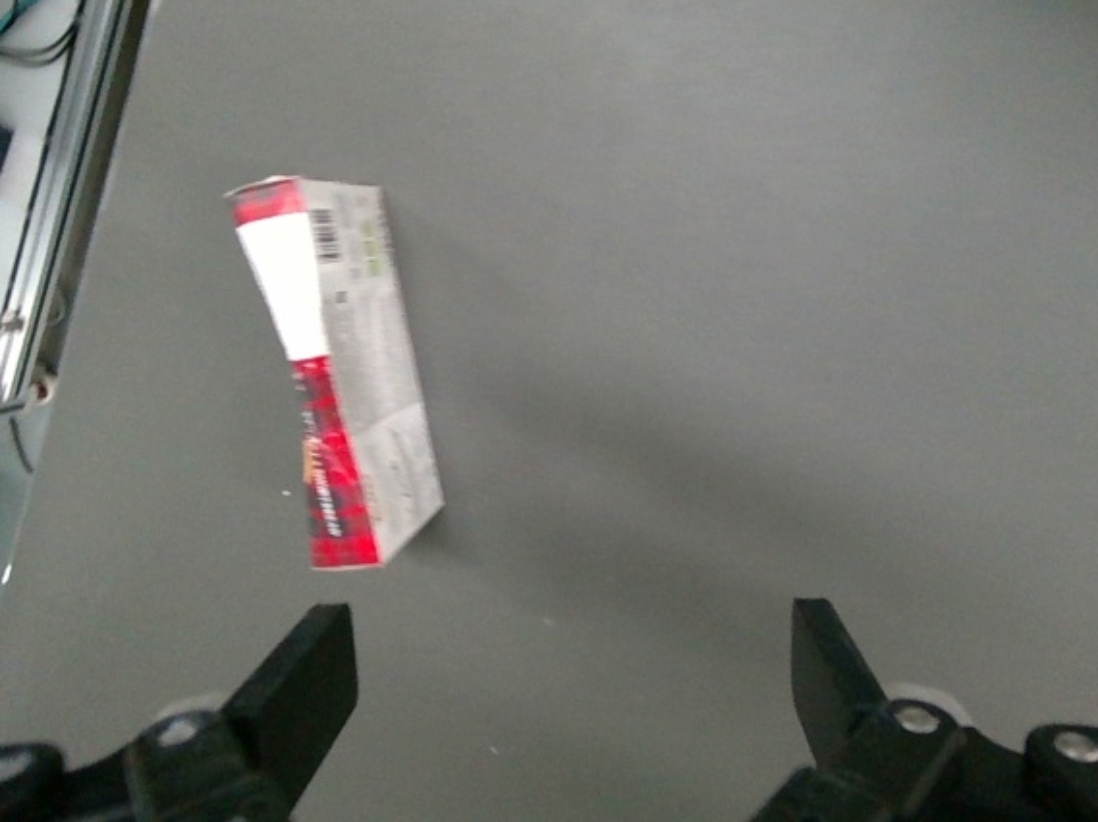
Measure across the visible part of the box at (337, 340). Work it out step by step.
Physical size ≈ 21.2 cm
Endpoints: (300, 177), (388, 561)
Size in the image = √((388 − 300)² + (561 − 177)²) = 394 px
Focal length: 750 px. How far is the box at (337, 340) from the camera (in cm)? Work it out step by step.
Depth = focal length × physical size / size in the image = 750 × 21.2 / 394 = 40.4 cm
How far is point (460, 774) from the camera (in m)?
0.55
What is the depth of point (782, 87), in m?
0.43
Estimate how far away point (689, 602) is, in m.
0.50
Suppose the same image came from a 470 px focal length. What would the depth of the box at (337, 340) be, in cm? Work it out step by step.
Depth = focal length × physical size / size in the image = 470 × 21.2 / 394 = 25.3 cm
